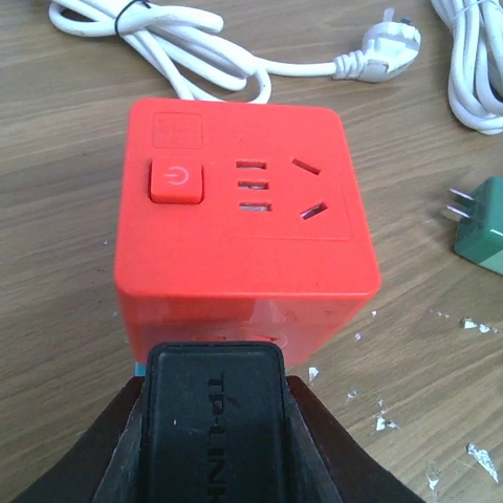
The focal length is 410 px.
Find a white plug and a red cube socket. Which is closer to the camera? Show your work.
White plug: at (390, 46), depth ≈ 25.0 cm
Red cube socket: at (245, 245), depth ≈ 9.3 cm
Depths: 9.3 < 25.0
Closer to the camera: red cube socket
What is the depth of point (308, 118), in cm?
11.2
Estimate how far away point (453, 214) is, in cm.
20.7
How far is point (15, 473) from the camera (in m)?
0.142
